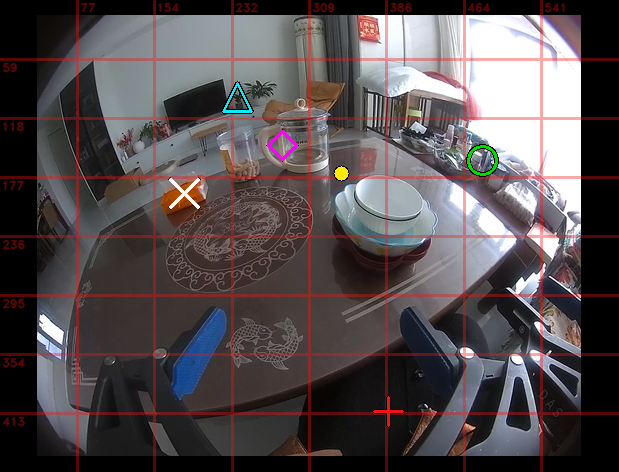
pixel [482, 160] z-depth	686 millimeters
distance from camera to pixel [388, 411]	197 millimeters
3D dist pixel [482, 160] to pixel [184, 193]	1225 millimeters
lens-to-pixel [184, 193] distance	502 millimeters
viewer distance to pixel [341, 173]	571 millimeters
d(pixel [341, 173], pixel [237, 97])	2540 millimeters
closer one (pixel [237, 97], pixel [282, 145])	Pixel [282, 145]
